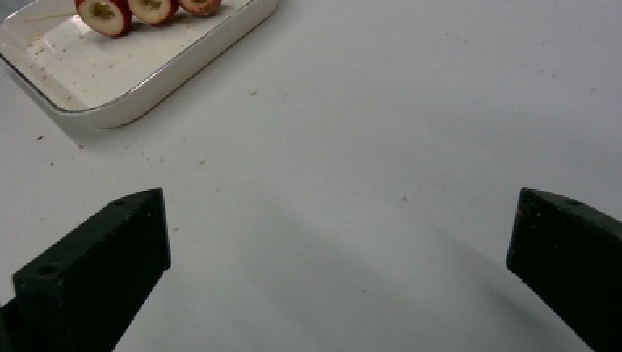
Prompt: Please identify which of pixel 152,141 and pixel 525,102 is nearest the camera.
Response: pixel 525,102

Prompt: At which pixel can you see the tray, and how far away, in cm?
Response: 163,78, 17 cm

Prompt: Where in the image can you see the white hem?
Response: not in frame

